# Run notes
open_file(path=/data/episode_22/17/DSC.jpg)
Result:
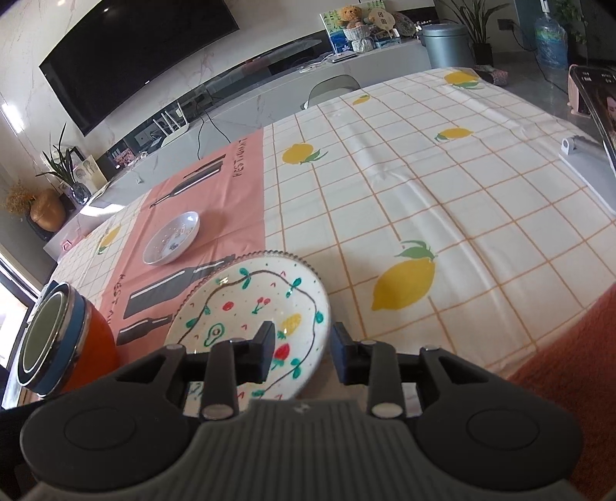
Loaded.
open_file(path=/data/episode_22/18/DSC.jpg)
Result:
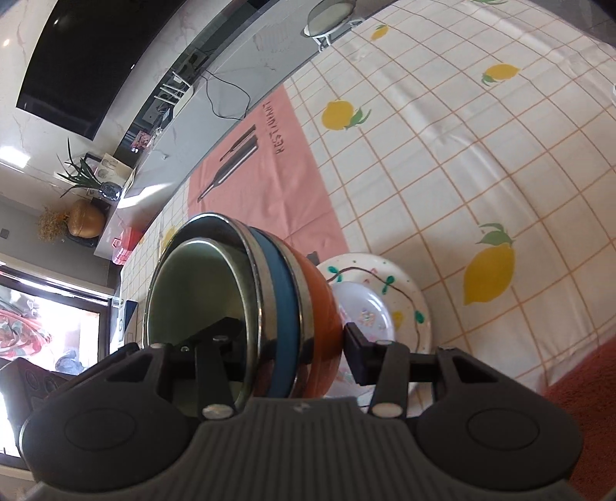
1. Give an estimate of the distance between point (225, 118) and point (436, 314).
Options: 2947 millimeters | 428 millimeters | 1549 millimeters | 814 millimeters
1549 millimeters
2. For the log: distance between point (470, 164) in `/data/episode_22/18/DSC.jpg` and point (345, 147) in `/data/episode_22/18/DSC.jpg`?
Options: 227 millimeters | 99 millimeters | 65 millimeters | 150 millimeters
150 millimeters
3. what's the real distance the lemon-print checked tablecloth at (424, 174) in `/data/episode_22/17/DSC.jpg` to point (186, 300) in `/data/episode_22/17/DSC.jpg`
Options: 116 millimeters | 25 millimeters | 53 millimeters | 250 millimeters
250 millimeters
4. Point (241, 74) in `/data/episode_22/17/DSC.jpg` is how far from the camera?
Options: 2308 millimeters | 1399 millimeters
1399 millimeters
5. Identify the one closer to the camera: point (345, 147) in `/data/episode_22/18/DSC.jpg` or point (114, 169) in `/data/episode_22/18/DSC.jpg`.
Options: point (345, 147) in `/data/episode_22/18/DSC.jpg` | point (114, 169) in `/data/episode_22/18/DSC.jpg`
point (345, 147) in `/data/episode_22/18/DSC.jpg`
